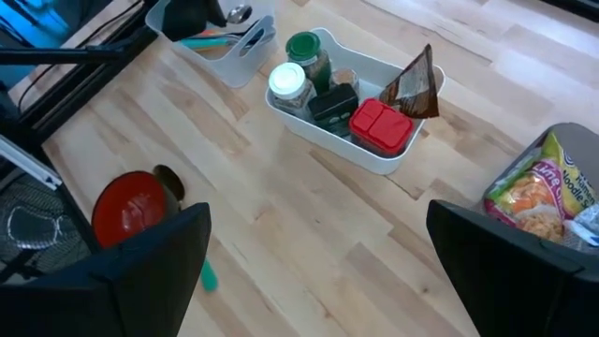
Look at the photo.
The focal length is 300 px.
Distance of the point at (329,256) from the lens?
39.1 cm
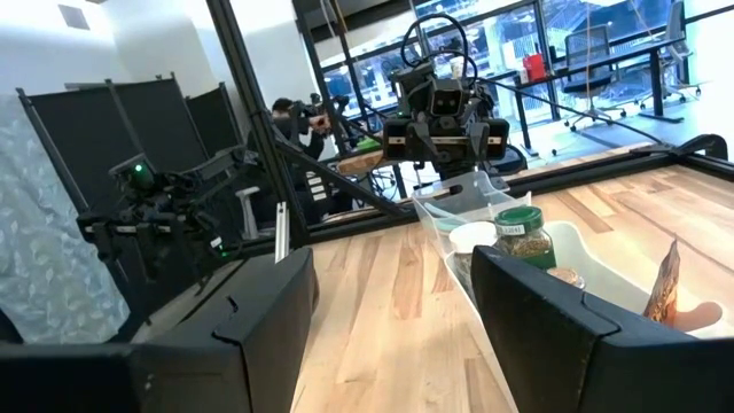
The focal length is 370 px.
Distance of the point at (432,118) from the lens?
56.7 cm
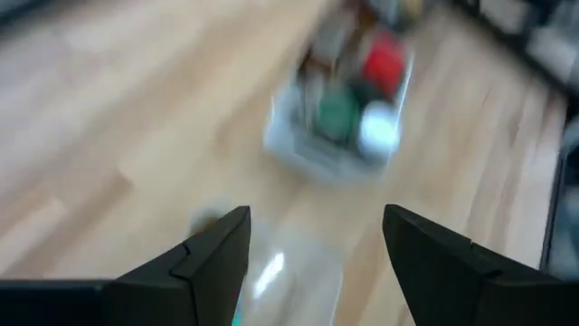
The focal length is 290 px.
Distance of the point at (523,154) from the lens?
50.7 cm
